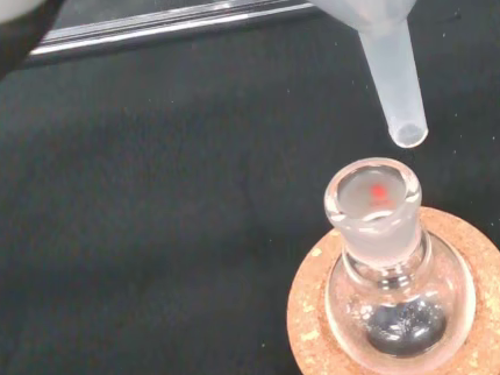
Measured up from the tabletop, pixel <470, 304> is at 3.3 centimeters.
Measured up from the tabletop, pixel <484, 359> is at 3.0 centimeters.
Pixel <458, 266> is 4.0 centimeters above the tabletop.
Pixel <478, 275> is 3.0 centimeters above the tabletop.
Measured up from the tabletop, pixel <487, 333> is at 3.0 centimeters.
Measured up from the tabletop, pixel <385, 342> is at 3.4 centimeters.
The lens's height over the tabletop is 25.3 centimeters.
